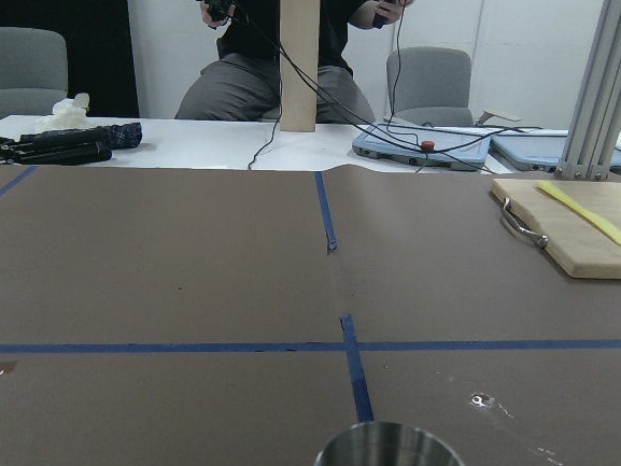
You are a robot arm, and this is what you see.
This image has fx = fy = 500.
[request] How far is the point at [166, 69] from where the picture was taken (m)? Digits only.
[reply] 2.42
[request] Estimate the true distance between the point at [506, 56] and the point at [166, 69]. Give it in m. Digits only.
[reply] 1.70
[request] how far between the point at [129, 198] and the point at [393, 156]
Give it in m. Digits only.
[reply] 0.65
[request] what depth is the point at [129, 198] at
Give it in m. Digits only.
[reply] 0.63
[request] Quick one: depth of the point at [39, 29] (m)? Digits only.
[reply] 2.14
